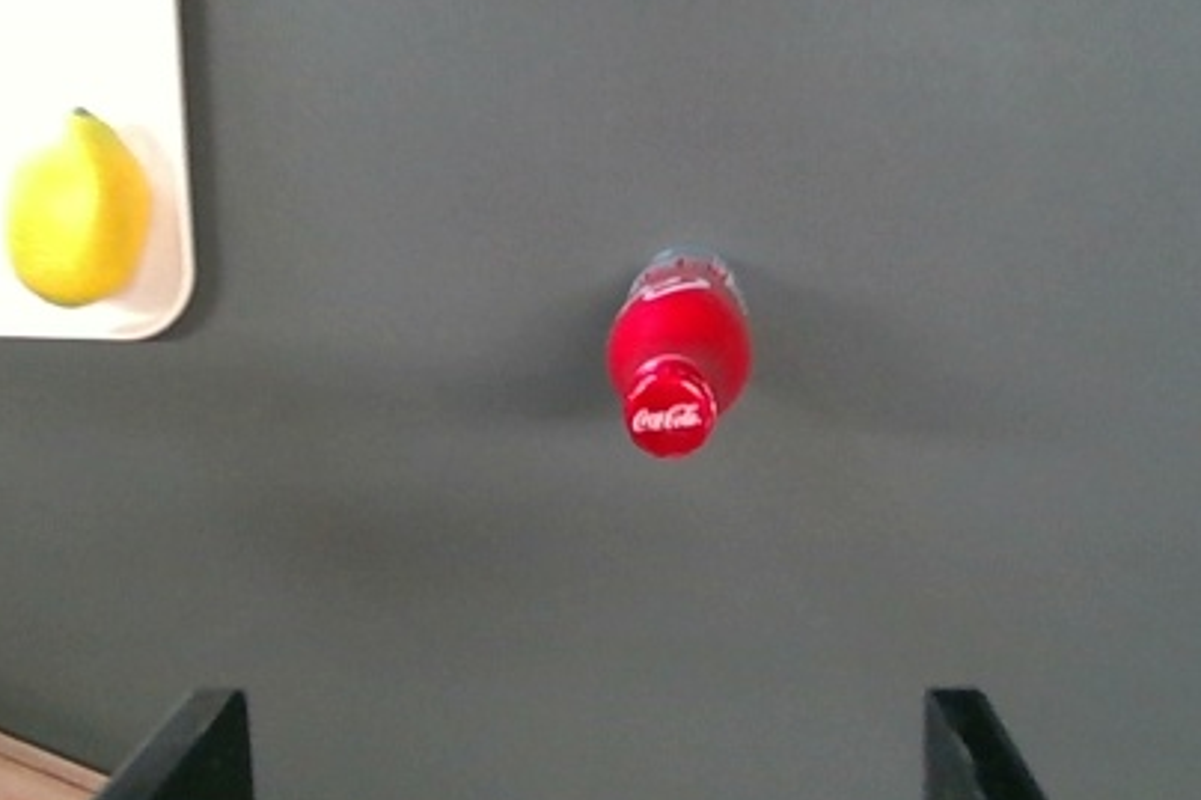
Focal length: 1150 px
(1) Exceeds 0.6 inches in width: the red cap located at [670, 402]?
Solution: Yes
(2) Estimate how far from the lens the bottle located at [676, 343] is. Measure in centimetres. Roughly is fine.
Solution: Its depth is about 36 centimetres.
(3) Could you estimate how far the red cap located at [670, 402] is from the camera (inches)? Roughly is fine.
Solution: Roughly 13 inches.
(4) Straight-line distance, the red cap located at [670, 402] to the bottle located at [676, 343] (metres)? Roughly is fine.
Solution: 0.03 metres or so.
